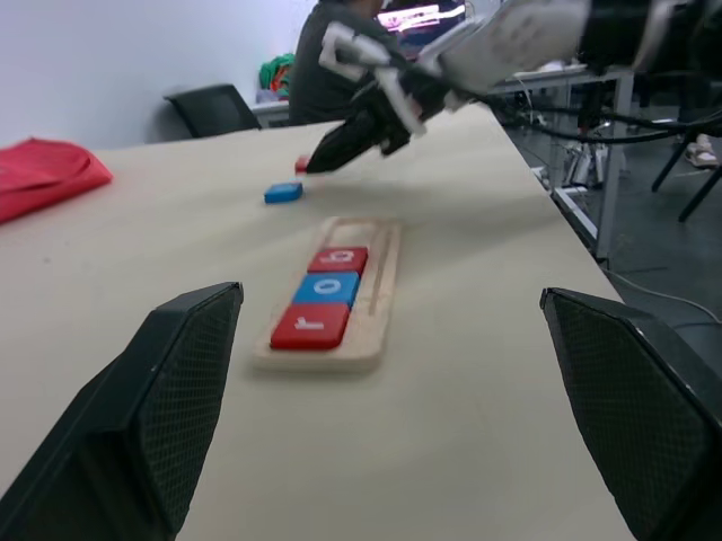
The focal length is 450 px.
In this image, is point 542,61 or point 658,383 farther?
point 542,61

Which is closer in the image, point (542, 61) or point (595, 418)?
point (595, 418)

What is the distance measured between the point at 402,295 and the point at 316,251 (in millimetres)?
69

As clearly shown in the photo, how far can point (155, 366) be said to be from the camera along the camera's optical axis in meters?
0.06

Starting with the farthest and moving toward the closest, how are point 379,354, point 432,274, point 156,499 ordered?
point 432,274
point 379,354
point 156,499

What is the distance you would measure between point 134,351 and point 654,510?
0.263 ft

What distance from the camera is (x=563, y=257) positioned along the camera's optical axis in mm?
253

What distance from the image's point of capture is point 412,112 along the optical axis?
0.35 metres

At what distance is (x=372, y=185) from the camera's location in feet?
1.36

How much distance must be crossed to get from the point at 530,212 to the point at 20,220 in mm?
521

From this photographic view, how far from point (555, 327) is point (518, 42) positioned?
271 millimetres

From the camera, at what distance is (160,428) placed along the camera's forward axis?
0.06 metres

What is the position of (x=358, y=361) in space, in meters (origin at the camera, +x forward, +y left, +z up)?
(0.187, 0.001, -0.037)

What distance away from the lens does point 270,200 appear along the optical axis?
0.40 m

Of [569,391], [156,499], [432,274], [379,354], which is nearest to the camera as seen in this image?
[156,499]

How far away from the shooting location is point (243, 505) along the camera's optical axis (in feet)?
0.39

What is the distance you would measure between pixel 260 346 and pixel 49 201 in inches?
17.38

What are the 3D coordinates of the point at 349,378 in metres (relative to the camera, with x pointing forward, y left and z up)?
(0.189, 0.005, -0.045)

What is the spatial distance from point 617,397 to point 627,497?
0.051ft

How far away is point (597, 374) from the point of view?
80mm

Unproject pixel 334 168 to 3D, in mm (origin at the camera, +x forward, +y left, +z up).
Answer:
(404, 24, 95)

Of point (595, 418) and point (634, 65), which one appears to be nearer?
point (595, 418)

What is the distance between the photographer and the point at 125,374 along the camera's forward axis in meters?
0.06
